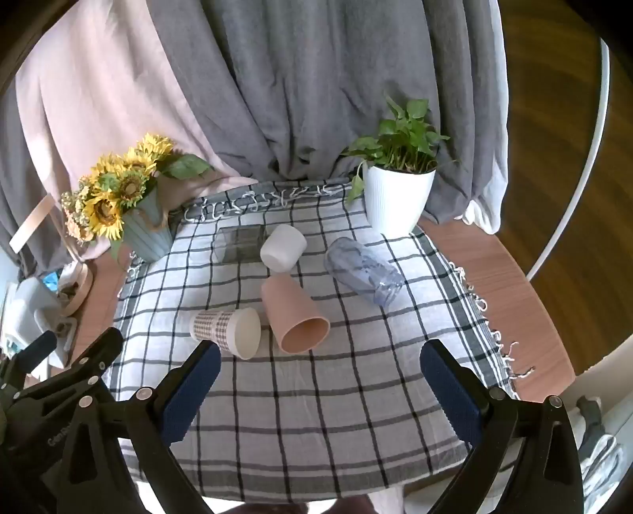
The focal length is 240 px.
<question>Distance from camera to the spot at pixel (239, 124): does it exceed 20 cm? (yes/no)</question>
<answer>Yes.</answer>
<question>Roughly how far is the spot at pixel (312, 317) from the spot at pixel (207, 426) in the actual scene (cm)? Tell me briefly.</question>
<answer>Roughly 22.0 cm.</answer>
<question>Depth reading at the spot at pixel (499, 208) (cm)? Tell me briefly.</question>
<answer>I'd estimate 43.8 cm.</answer>
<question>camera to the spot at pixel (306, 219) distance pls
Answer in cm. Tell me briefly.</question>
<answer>Its depth is about 53.8 cm.</answer>
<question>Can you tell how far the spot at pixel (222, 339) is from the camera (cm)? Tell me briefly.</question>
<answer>I'd estimate 29.7 cm.</answer>
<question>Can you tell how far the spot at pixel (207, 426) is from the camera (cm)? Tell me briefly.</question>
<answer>Close to 26.3 cm.</answer>
